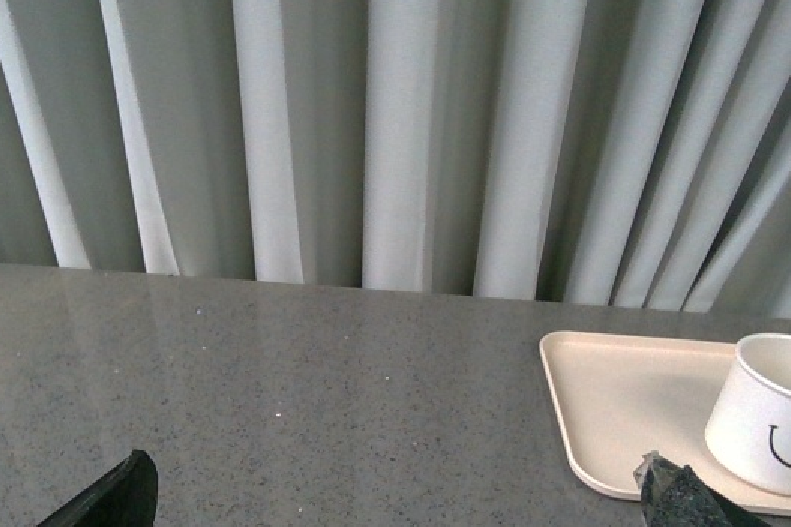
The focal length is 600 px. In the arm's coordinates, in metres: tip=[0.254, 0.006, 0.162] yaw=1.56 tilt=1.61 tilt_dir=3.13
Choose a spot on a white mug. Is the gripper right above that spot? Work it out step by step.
White mug: at (763, 433)
Going straight down, the gripper lands: below the picture
Offset right in the picture ≈ 0.282 m
Offset up in the picture ≈ 0.250 m
Picture right, in the arm's axes = (cos(yaw), sin(yaw)) = (cos(1.56), sin(1.56)) = (0.011, 1.000)
Picture up, in the arm's axes = (-sin(yaw), cos(yaw)) = (-1.000, 0.011)
Move = offset right × picture right + offset up × picture up = 0.282 × (0.011, 1.000) + 0.250 × (-1.000, 0.011) = (-0.247, 0.285) m
Goal = tip + move = (0.254, 0.006) + (-0.247, 0.285) = (0.007, 0.291) m
Distance to move = √((-0.247)² + 0.285²) = 0.377 m
Lined up (within 0.02 m)? 0.377 ≥ 0.02, so no
